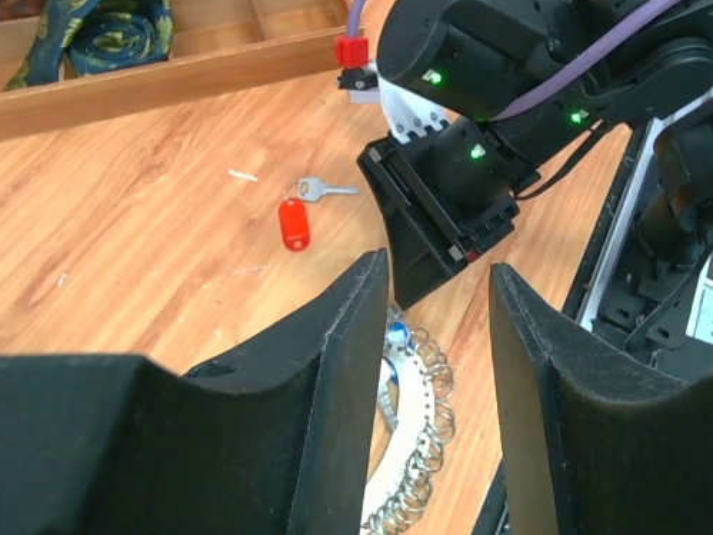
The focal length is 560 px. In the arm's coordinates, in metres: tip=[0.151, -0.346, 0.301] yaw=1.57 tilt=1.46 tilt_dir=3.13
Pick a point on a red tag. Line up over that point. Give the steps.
Red tag: pixel (293, 218)
Where the gripper would land: (392, 454)
Offset right in the image ≈ -0.096 m
Offset up in the image ≈ 0.175 m
Image right, in the arm's axes = (cos(yaw), sin(yaw)) = (cos(1.57), sin(1.57)) = (0.001, 1.000)
Image up, in the arm's axes = (-sin(yaw), cos(yaw)) = (-1.000, 0.001)
Move = offset right × image right + offset up × image up = -0.096 × (0.001, 1.000) + 0.175 × (-1.000, 0.001) = (-0.175, -0.096) m
New position = tip + move = (0.151, -0.346) + (-0.175, -0.096) = (-0.024, -0.442) m
Length of the move = √((-0.175)² + (-0.096)²) = 0.200 m
Lined up already (within 0.02 m)? 0.200 ≥ 0.02, so no
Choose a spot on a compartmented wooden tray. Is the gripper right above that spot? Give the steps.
Compartmented wooden tray: pixel (267, 42)
Where the gripper would land: (392, 454)
Offset right in the image ≈ -0.140 m
Offset up in the image ≈ 0.329 m
Image right, in the arm's axes = (cos(yaw), sin(yaw)) = (cos(1.57), sin(1.57)) = (0.001, 1.000)
Image up, in the arm's axes = (-sin(yaw), cos(yaw)) = (-1.000, 0.001)
Move = offset right × image right + offset up × image up = -0.140 × (0.001, 1.000) + 0.329 × (-1.000, 0.001) = (-0.329, -0.140) m
New position = tip + move = (0.151, -0.346) + (-0.329, -0.140) = (-0.178, -0.486) m
Length of the move = √((-0.329)² + (-0.140)²) = 0.358 m
Lined up (within 0.02 m)? 0.358 ≥ 0.02, so no
